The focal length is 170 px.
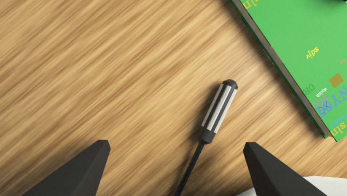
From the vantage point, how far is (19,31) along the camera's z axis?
104 millimetres

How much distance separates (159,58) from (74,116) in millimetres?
68

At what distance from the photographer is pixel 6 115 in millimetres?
106

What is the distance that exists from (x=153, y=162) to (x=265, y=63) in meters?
0.103

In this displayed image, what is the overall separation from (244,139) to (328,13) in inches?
3.88

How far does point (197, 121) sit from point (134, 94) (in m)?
0.047

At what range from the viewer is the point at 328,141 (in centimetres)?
12.3

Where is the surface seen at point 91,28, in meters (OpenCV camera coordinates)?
(-0.053, -0.045, 0.107)

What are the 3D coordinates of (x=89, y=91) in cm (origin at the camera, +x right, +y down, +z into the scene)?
(-5.5, -0.4, 10.9)

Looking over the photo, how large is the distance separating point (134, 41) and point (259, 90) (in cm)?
9.2

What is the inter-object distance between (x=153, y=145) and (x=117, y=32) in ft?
0.258

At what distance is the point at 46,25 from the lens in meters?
0.105

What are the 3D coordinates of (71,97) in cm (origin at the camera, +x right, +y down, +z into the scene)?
(-6.6, 0.0, 10.8)

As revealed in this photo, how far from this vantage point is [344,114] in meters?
0.113

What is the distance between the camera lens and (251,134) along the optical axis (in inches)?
4.67

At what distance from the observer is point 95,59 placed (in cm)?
10.9

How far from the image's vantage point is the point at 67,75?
0.108 m

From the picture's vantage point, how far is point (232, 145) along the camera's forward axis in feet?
0.387
